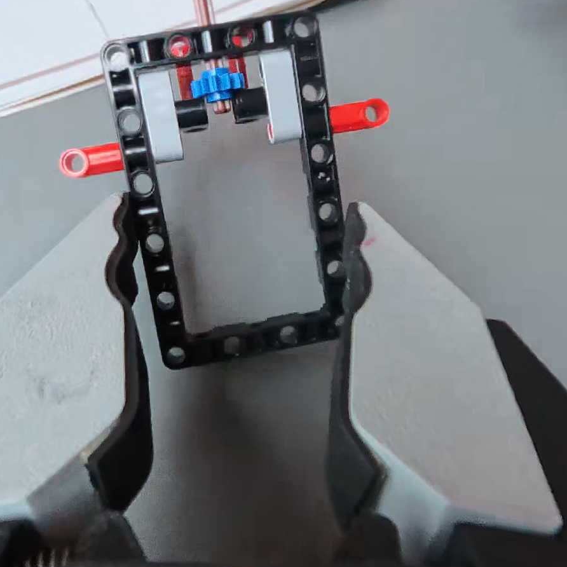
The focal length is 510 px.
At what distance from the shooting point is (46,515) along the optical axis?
0.063 meters

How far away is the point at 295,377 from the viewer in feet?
0.560

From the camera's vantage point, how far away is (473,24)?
25.2 centimetres

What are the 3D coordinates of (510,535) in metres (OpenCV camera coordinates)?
(0.026, 0.029, 0.065)

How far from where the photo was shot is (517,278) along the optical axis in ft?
0.710

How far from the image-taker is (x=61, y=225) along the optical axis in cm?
15.5

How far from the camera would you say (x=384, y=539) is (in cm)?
6.2

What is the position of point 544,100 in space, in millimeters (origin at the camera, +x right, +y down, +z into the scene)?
(124, -90, 254)

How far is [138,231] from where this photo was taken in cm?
13.1

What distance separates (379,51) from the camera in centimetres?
22.6

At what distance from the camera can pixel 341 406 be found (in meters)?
0.078
